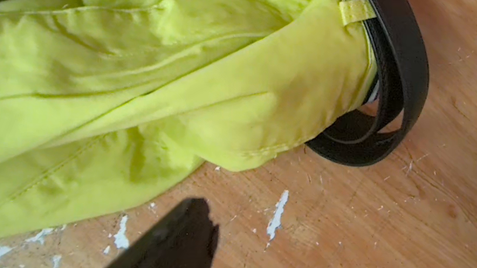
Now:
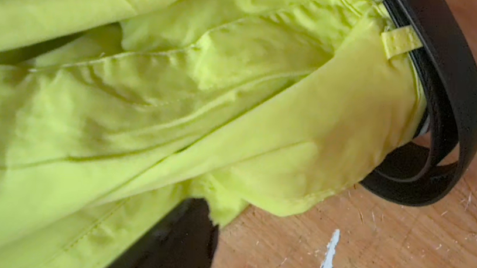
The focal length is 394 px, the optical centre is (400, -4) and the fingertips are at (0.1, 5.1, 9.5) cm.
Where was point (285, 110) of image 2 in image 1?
[248, 63]
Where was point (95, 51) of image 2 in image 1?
[57, 2]
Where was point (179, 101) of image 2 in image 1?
[144, 53]
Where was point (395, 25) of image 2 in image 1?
out of view
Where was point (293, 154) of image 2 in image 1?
[253, 104]
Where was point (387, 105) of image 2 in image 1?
[342, 67]
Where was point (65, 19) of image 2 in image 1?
out of view
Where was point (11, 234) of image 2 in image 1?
out of view
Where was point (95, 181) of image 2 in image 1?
[61, 117]
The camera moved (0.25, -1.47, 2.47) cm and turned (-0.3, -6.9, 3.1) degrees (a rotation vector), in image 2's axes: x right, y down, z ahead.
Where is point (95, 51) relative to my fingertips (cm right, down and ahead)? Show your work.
Same point in image 1: (57, 2)
Lens distortion: small
Without the rotation = (57, 2) rotated by (0.3, 6.9, -3.1) degrees = (134, 15)
Disparity in x = 134 - 95 = 39 px
Pixels from centre = 134 - 400 = -266 px
Depth = (focal length × move right - pixels from centre × move ahead) / disparity = (394 × 0.25 - (-266) × 2.47) / 39 = (98.5 - (-657.02)) / 39 = 755.52 / 39 = 19.4 cm
Right of the camera ≈ -15.1 cm
Down from the camera ≈ 2.5 cm
Offset = (right, down, depth) - fingertips = (-15.1, 2.5, 19.4) - (0.1, 5.1, 9.5) = (-15.2, -2.6, 9.9) cm
Would the fingertips close on that exact spot? no
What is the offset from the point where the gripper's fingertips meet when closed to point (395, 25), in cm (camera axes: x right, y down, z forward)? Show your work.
Same point in image 1: out of view, so can't triangulate
Estimated depth ≈ 21.5 cm
Right of the camera = (x - centre x) × depth / focal length = (395 - 400) × 21.5 / 394 = -0.3 cm
Down from the camera = (y - centre y) × depth / focal length = (25 - (-4)) × 21.5 / 394 = 1.6 cm
Offset = (right, down, depth) - fingertips = (-0.3, 1.6, 21.5) - (0.1, 5.1, 9.5) = (-0.4, -3.5, 12.0) cm
Would the fingertips close on that exact spot? no
